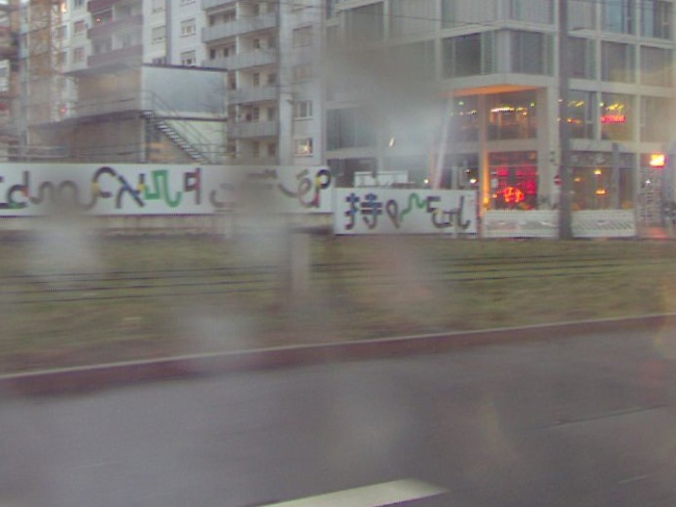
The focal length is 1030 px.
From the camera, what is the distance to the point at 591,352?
989cm

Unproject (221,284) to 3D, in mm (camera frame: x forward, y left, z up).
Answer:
(16645, 1886, -500)

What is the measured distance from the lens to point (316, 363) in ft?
29.5

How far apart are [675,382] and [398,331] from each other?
227cm

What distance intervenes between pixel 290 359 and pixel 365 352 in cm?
82

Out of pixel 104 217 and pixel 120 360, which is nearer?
pixel 120 360

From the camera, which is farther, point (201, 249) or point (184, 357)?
point (201, 249)

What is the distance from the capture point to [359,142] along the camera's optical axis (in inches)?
3116

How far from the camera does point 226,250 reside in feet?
83.3

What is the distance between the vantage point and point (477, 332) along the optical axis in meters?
10.6

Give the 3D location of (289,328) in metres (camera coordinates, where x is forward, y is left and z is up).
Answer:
(9.88, 0.48, -0.68)

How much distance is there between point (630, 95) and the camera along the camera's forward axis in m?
74.3

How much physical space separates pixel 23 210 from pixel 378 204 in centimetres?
1748

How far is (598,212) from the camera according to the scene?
41104 millimetres

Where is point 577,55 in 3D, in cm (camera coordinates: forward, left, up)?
(7066, -1476, 1228)

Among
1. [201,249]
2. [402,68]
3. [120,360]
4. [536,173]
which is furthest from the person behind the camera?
[402,68]

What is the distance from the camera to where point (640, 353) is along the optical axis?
988cm

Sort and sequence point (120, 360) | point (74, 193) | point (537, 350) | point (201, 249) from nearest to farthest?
point (120, 360) → point (537, 350) → point (201, 249) → point (74, 193)

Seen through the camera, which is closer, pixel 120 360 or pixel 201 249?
pixel 120 360

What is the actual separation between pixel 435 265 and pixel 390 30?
168 ft

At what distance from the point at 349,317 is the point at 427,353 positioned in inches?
61.3

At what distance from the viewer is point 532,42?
6780 centimetres

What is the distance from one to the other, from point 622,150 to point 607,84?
4.50m
